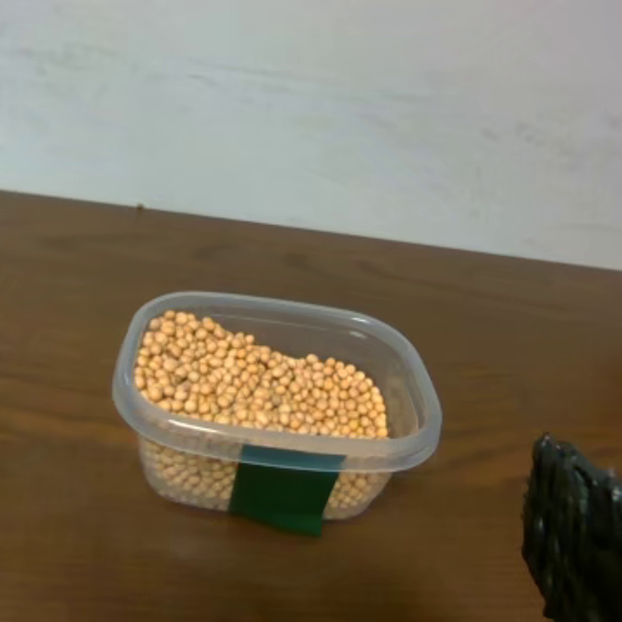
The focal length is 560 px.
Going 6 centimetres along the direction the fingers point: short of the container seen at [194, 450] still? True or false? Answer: True
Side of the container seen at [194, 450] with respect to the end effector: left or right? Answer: Left
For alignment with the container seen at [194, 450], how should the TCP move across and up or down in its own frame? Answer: Left by 1.7 centimetres, down by 8.4 centimetres
